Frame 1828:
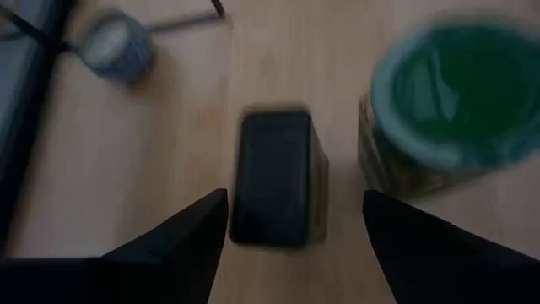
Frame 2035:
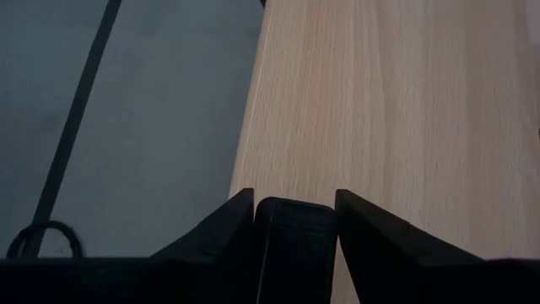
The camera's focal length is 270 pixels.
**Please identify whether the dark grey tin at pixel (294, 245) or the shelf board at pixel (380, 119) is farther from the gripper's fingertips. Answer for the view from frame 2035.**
shelf board

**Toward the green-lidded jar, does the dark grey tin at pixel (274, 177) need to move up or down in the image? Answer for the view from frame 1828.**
up

